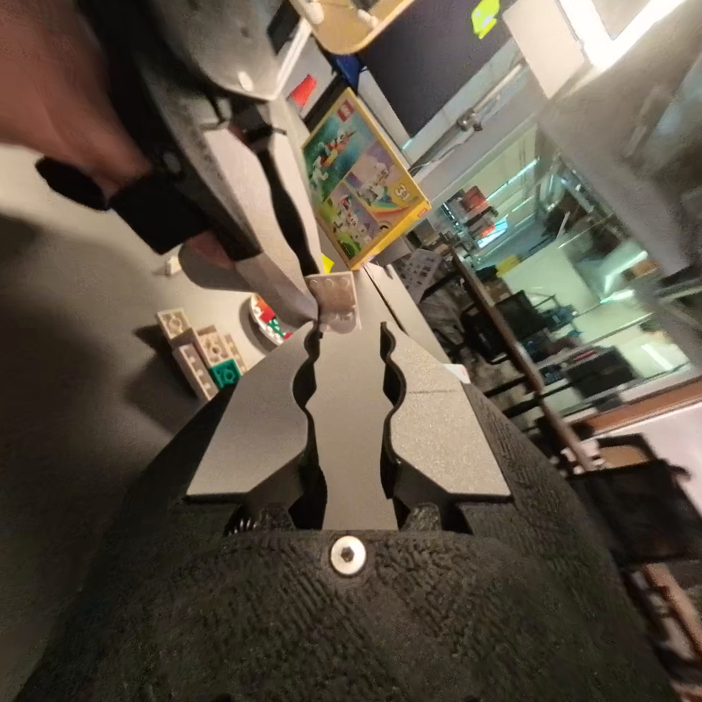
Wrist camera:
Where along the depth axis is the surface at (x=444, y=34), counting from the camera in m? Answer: 1.55 meters.
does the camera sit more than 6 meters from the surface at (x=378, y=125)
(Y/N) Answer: N.
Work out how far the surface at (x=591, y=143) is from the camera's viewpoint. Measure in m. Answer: 3.94 meters.
